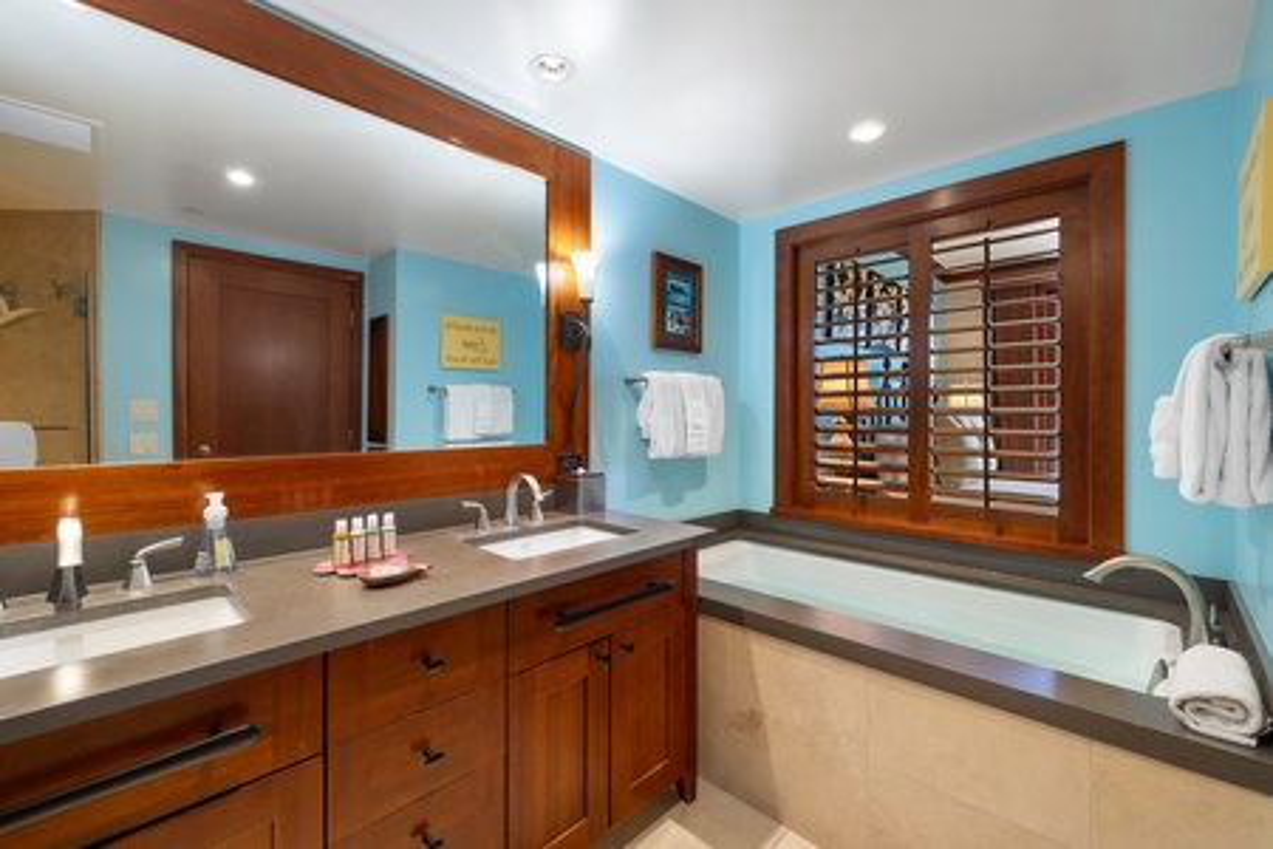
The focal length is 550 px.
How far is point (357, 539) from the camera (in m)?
1.394
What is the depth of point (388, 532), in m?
1.452
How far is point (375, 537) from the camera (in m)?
1.426
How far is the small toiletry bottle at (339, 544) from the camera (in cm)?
136.6
